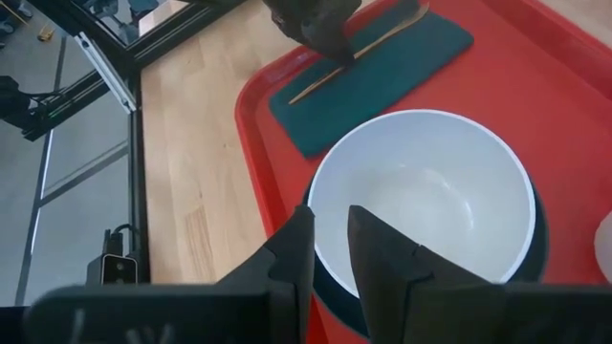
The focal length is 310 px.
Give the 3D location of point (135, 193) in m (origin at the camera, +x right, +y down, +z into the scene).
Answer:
(-0.251, 0.033, 0.452)

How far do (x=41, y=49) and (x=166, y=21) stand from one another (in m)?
3.850

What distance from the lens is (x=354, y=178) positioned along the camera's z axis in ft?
0.887

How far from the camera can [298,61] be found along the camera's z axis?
429 mm

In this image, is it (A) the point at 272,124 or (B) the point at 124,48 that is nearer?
(A) the point at 272,124

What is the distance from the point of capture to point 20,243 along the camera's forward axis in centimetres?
196.9

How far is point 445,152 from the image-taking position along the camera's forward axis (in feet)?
0.813

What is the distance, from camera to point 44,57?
3.148m

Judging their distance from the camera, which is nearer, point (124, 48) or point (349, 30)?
point (349, 30)

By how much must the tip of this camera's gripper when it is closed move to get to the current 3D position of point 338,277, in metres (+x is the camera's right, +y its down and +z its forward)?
(0.012, 0.054, 0.100)

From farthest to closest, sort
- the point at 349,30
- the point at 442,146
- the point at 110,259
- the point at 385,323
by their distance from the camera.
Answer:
the point at 349,30
the point at 110,259
the point at 442,146
the point at 385,323

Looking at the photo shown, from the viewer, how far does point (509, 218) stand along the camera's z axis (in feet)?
0.664

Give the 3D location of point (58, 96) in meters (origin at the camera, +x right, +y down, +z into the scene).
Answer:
(-0.526, -0.161, 0.650)

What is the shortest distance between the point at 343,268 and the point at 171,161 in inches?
13.46

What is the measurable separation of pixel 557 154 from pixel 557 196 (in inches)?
1.56

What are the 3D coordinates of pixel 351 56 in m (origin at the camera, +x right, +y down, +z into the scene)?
(0.059, -0.145, 0.390)

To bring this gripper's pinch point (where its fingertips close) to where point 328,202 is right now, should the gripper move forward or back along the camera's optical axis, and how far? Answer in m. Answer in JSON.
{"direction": "forward", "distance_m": 0.145}

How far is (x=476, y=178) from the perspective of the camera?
0.767 ft

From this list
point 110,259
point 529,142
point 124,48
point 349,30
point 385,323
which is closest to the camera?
point 385,323

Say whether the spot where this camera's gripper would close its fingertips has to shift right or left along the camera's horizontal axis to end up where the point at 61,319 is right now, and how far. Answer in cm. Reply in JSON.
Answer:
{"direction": "left", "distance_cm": 3.7}

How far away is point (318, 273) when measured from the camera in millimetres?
258

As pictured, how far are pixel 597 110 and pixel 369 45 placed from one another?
24.2cm

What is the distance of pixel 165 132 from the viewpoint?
49.5 cm

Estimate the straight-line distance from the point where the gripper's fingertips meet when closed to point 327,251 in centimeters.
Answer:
12.3

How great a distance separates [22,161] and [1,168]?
0.904 feet

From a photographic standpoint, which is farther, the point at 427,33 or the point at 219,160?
the point at 219,160

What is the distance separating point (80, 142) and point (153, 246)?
221.6 centimetres
